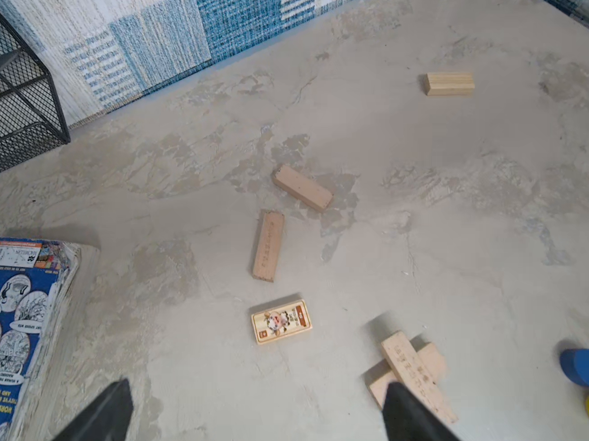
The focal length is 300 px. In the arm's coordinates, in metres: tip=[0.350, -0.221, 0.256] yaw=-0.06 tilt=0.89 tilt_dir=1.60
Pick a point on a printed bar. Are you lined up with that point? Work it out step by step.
Printed bar: pixel (281, 321)
Spot straight below the gripper: (279, 349)
Offset right in the picture ≈ 0.004 m
Offset up in the picture ≈ 0.024 m
Picture right, in the arm's axes = (cos(yaw), sin(yaw)) = (cos(-0.06), sin(-0.06)) = (0.998, -0.060)
Picture up, in the arm's axes = (-sin(yaw), cos(yaw)) = (0.060, 0.998)
Move = offset right × picture right + offset up × picture up = 0.004 × (0.998, -0.060) + 0.024 × (0.060, 0.998) = (0.005, 0.024) m
Target = tip + move = (0.350, -0.221) + (0.005, 0.024) = (0.355, -0.197) m
Distance to move = √(0.005² + 0.024²) = 0.025 m
Lined up (within 0.02 m)? 0.025 ≥ 0.02, so no
